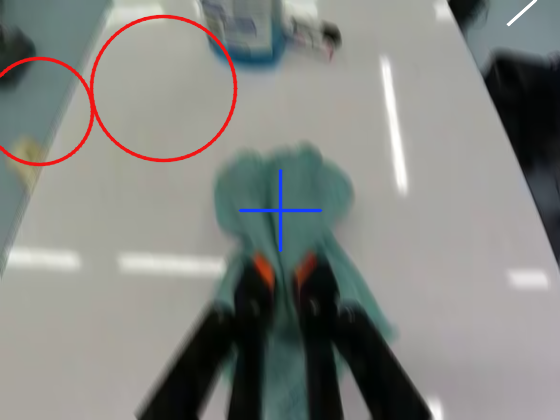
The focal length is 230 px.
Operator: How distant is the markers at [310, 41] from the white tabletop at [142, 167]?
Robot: About 30 cm
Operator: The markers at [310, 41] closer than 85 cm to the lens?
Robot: Yes
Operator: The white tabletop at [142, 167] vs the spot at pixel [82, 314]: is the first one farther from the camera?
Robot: Yes
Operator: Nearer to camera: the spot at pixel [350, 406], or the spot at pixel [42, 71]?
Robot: The spot at pixel [350, 406]
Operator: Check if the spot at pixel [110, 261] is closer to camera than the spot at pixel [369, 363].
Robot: No
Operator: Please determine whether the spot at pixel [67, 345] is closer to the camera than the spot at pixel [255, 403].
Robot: No
